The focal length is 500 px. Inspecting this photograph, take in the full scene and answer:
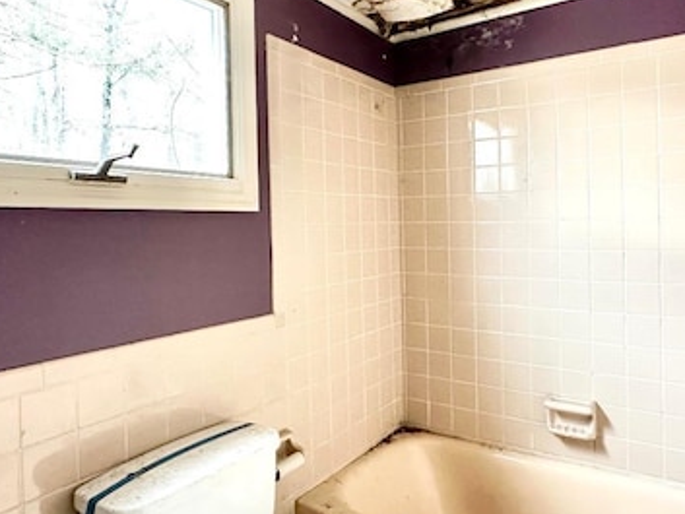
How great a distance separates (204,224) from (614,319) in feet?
4.91

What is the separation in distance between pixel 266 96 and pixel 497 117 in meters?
0.97

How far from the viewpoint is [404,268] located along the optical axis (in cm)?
232

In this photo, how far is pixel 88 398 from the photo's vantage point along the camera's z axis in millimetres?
1183

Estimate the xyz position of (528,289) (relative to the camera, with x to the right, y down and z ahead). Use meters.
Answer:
(0.77, 0.14, 1.99)

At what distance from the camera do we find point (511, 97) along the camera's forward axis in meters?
1.98

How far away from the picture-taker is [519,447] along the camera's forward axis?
2.03m

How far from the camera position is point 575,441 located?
6.24ft

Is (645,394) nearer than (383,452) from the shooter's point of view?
Yes

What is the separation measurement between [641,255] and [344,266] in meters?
1.11

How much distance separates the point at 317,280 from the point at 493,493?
3.80 ft

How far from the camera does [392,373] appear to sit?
7.41ft

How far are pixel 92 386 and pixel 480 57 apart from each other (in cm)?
183

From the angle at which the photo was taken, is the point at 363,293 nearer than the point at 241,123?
No

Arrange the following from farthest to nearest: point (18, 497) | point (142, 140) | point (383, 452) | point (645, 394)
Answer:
point (383, 452) → point (645, 394) → point (142, 140) → point (18, 497)

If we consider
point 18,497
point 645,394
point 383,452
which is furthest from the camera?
point 383,452

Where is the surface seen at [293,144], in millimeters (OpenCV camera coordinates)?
(-156, -390, 1739)

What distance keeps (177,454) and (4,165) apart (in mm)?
746

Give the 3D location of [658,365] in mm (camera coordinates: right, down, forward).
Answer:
(1155, 394, 1723)

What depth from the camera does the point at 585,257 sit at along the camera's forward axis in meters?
1.86

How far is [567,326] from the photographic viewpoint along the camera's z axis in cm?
190

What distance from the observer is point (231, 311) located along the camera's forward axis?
153 cm

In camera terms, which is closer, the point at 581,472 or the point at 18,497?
the point at 18,497
